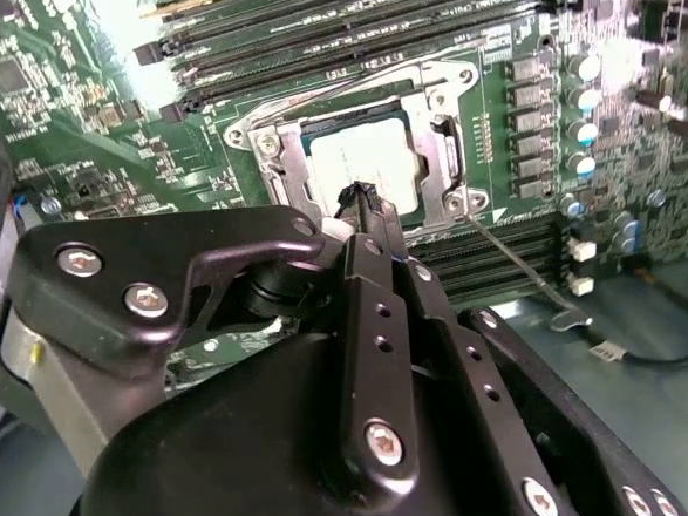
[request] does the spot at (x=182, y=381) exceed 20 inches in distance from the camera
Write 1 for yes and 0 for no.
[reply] 0
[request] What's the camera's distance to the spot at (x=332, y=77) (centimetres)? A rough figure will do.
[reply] Approx. 18 centimetres
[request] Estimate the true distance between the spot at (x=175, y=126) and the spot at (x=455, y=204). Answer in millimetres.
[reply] Approx. 124 millimetres
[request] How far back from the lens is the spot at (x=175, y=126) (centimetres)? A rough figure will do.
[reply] Approx. 19 centimetres
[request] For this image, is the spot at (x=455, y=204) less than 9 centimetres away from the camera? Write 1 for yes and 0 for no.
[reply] 0
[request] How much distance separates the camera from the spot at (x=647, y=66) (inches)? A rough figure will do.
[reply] Approx. 7 inches
